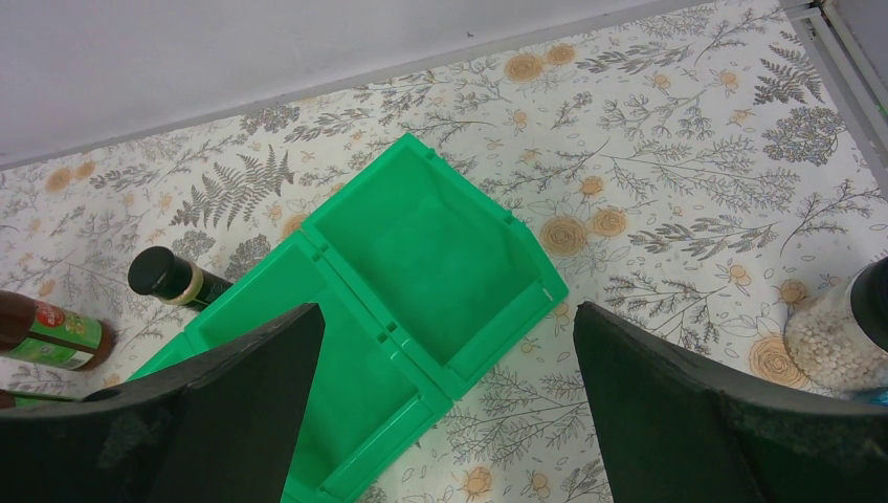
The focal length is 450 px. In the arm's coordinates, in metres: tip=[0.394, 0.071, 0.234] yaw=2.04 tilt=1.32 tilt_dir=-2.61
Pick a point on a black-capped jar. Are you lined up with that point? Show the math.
Black-capped jar: pixel (164, 277)
Where the gripper would land if it went straight down: (520, 400)
Offset right in the picture ≈ -0.258 m
Offset up in the picture ≈ 0.086 m
Picture right, in the arm's axes = (cos(yaw), sin(yaw)) = (cos(2.04), sin(2.04)) = (-0.452, 0.892)
Picture up, in the arm's axes = (-sin(yaw), cos(yaw)) = (-0.892, -0.452)
Move = offset right × picture right + offset up × picture up = -0.258 × (-0.452, 0.892) + 0.086 × (-0.892, -0.452) = (0.040, -0.269) m
Target = tip + move = (0.394, 0.071) + (0.040, -0.269) = (0.434, -0.198) m
Distance to move = √(0.040² + (-0.269)²) = 0.272 m
Lined up (within 0.02 m)? 0.272 ≥ 0.02, so no
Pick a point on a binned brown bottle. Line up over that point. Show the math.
Binned brown bottle: pixel (53, 337)
Where the gripper would land if it went straight down: (520, 400)
Offset right in the picture ≈ -0.402 m
Offset up in the picture ≈ 0.056 m
Picture right, in the arm's axes = (cos(yaw), sin(yaw)) = (cos(2.04), sin(2.04)) = (-0.452, 0.892)
Picture up, in the arm's axes = (-sin(yaw), cos(yaw)) = (-0.892, -0.452)
Move = offset right × picture right + offset up × picture up = -0.402 × (-0.452, 0.892) + 0.056 × (-0.892, -0.452) = (0.132, -0.384) m
Target = tip + move = (0.394, 0.071) + (0.132, -0.384) = (0.526, -0.313) m
Distance to move = √(0.132² + (-0.384)²) = 0.406 m
Lined up before the move (within 0.02 m)? 0.406 ≥ 0.02, so no
